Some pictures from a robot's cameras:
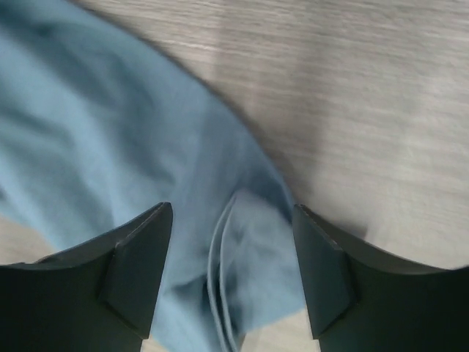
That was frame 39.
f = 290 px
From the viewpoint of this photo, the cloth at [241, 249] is 19 cm away.
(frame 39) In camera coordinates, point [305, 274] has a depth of 12 cm.
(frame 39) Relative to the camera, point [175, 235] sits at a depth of 19 cm.
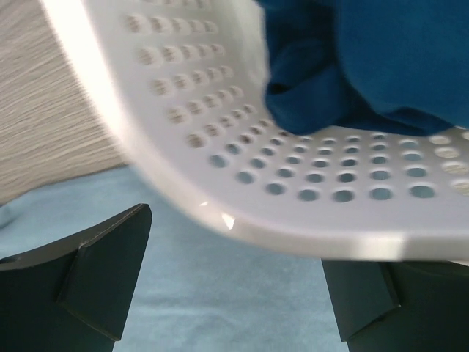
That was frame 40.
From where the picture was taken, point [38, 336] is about 7 cm away.
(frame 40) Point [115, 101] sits 10 cm from the camera.
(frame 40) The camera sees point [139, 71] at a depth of 10 cm.
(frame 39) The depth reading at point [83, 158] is 19 cm.
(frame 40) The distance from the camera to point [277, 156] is 13 cm.
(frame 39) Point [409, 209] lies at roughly 18 cm from the camera.
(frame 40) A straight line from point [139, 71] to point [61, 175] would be 18 cm long.
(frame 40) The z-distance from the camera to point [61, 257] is 8 cm.
